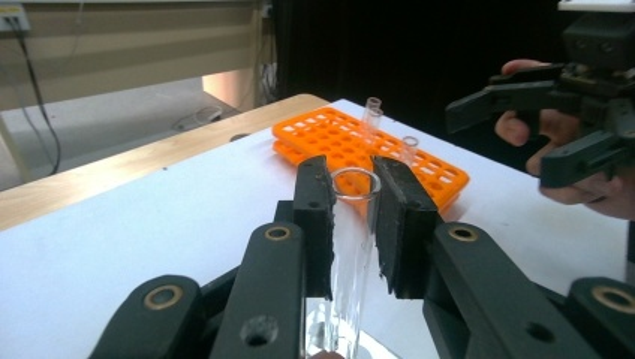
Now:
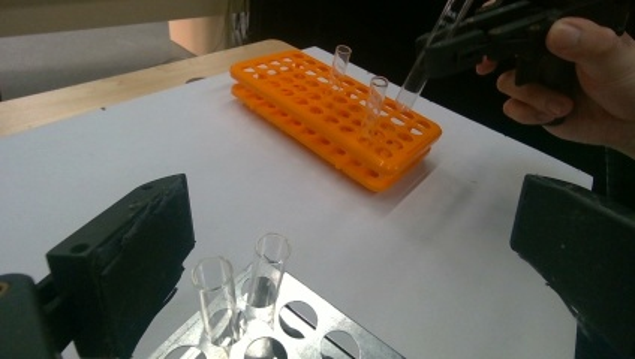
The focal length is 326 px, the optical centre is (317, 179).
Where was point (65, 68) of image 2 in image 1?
[112, 121]
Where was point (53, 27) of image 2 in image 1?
[106, 89]
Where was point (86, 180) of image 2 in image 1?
[156, 234]
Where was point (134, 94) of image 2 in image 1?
[187, 153]
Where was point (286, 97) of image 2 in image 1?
[324, 153]
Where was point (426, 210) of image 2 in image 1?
hidden
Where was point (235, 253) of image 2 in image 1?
hidden
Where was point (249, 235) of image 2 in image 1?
hidden
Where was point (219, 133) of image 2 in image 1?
[264, 187]
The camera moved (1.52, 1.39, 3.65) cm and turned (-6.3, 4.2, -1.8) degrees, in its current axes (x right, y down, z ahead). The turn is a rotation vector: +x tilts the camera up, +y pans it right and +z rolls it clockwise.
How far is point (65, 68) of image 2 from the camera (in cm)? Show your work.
Same point in image 1: (112, 121)
Lens distortion: small
Corrected for the turn = (112, 121) rotated by (6.3, -4.2, 1.8) degrees = (73, 72)
Disparity in x = 73 − 65 = 8 px, too small to triangulate
Depth by eye ≈ 167.0 cm
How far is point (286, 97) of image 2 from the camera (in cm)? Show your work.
Same point in image 1: (324, 153)
Lens distortion: small
Corrected for the turn = (324, 153) rotated by (6.3, -4.2, 1.8) degrees = (301, 116)
Disparity in y = 116 − 97 = 19 px
Pixels from centre = 116 − 179 = -63 px
Depth = (focal length × move down − pixels from centre × move ahead) / disparity = (326 × 1.39 − (-63) × 3.65) / 19 = (453.14 − (-229.95)) / 19 = 683.09 / 19 = 36.0 cm
